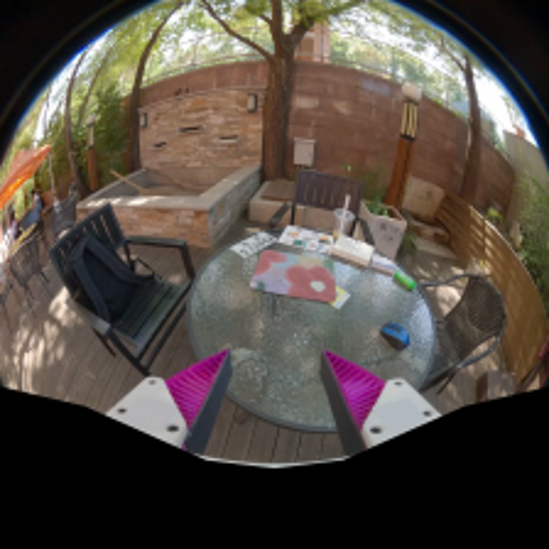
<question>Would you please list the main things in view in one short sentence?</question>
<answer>There is a round glass table with papers, a drink cup and a blue object on it, along with dark chairs, a backpack, trees and a stone wall.</answer>
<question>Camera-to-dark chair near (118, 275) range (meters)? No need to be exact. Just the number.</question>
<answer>0.8</answer>
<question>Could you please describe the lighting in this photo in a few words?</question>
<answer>Natural daylight with dappled shade</answer>
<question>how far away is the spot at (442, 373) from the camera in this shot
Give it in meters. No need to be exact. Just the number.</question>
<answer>0.7</answer>
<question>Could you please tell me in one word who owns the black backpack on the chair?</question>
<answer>Unknown</answer>
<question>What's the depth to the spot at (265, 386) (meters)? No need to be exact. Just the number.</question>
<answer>0.4</answer>
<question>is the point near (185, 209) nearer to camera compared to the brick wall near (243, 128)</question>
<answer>Yes.</answer>
